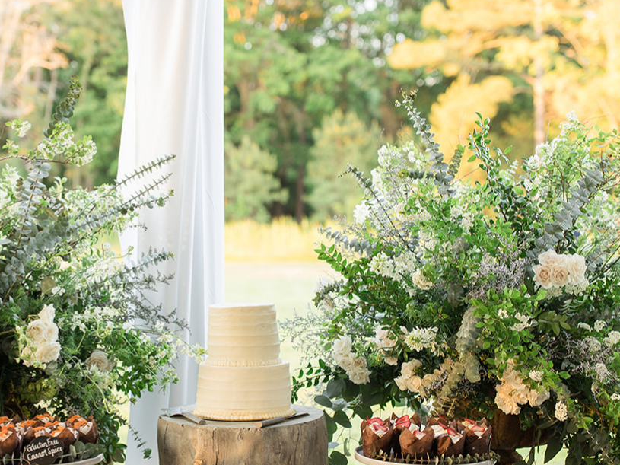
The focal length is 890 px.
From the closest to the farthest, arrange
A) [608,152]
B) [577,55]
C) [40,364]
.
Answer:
[40,364], [608,152], [577,55]

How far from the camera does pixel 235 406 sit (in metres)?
1.78

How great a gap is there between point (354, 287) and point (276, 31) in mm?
3513

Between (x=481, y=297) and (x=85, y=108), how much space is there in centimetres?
336

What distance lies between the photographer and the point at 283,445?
1.76 meters

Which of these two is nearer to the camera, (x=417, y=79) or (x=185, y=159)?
(x=185, y=159)

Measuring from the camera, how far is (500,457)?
201 cm

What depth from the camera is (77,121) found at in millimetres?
4700

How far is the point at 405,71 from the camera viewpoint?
508 cm

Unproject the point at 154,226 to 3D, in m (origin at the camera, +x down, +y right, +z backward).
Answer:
(-0.02, -0.39, -2.24)

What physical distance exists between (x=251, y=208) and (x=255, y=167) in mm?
257

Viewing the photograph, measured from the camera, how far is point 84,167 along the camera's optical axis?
4.31 meters

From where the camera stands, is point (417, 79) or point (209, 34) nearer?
point (209, 34)

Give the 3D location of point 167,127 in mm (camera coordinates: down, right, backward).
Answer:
(-267, -363, -2259)

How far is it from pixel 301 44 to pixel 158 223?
316 cm

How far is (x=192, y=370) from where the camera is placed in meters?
2.26

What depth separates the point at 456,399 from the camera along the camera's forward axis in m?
1.92

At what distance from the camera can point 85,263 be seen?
6.39 feet

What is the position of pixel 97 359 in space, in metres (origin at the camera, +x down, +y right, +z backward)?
(0.27, -0.45, -1.84)

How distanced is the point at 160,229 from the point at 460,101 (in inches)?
113

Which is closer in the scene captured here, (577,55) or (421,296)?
(421,296)

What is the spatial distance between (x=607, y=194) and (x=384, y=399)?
66 cm

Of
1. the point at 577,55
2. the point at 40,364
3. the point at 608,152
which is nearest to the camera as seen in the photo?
the point at 40,364
